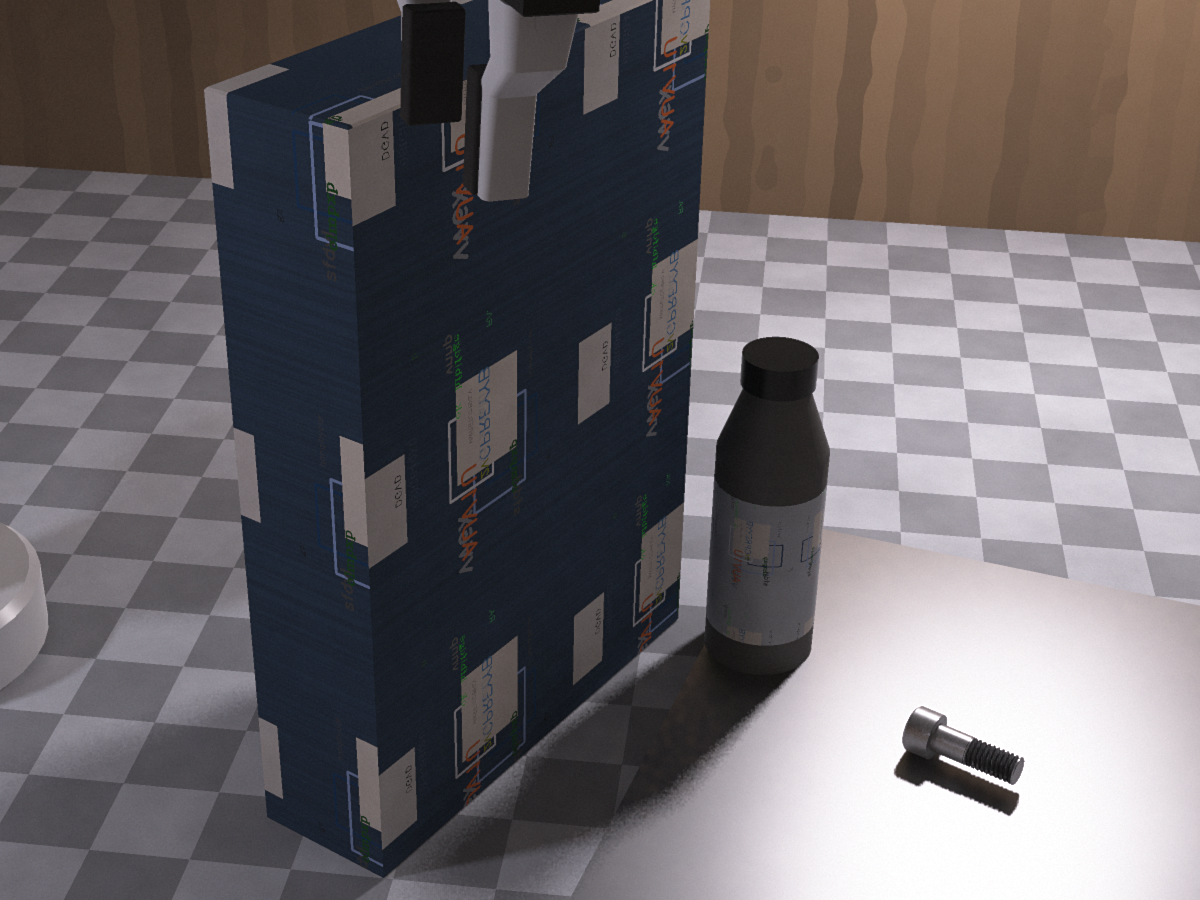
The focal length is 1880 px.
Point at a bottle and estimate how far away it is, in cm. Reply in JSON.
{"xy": [768, 513], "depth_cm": 74.5}
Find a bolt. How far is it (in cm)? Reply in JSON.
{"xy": [958, 746], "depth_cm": 72.5}
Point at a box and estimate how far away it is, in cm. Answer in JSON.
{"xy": [453, 409], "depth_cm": 62.2}
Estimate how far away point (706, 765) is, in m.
0.733
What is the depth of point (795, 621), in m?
0.775
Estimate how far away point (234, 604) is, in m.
0.822
